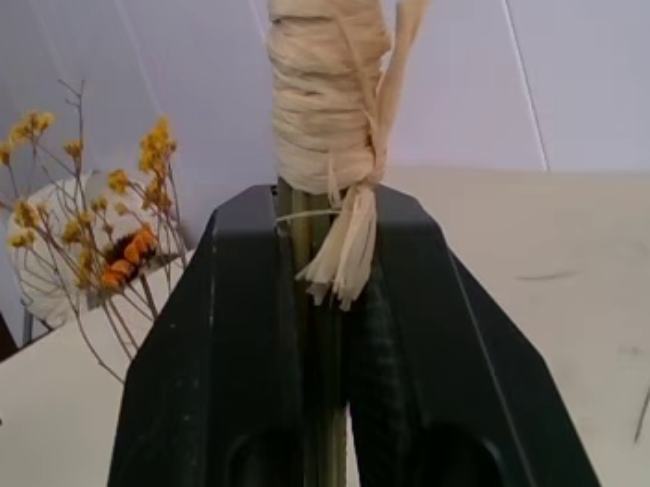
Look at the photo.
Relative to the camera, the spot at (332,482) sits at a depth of 8.5cm.
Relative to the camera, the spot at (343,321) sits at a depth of 7.9cm.
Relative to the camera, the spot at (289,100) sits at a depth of 7.6cm.
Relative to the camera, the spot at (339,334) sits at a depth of 8.0cm.
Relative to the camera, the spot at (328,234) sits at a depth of 7.7cm.
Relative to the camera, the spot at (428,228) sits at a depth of 8.0cm.
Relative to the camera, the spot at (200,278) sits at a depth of 7.1cm.
